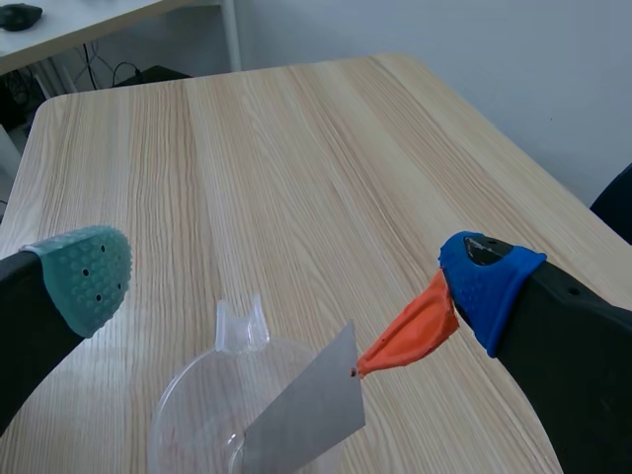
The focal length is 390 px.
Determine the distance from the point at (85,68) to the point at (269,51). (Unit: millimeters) About 633 mm.
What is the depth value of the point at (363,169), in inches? The point at (363,169) sits about 18.2 in away.
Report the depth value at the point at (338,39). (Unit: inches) Somewhere near 37.8 in.
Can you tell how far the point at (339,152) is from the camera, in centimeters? Estimated at 48.4 cm.
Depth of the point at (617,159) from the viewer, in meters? I'd say 0.745 m.
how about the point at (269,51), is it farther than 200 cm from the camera No
